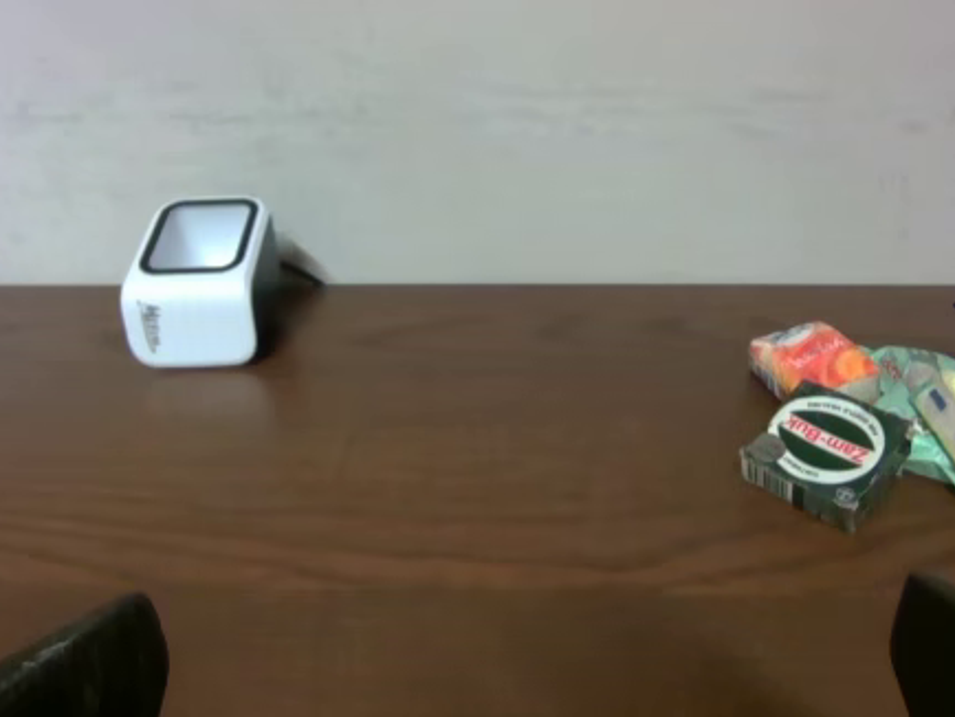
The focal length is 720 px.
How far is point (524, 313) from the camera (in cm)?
56.8
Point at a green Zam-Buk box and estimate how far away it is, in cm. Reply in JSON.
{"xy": [826, 458], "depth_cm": 35.7}
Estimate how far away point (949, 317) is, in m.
0.555
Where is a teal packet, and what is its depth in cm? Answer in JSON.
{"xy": [929, 462], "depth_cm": 38.1}
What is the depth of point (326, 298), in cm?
60.6
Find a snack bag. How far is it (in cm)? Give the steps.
Position in the image: (802, 353)
Edge pixels: (751, 359), (872, 362)
Apparent span = √((872 - 751)² + (362 - 359)²) = 121 px
Real span ≈ 7.2 cm
Depth = focal length × real span / apparent span = 720 × 7.2 / 121 = 42.8 cm
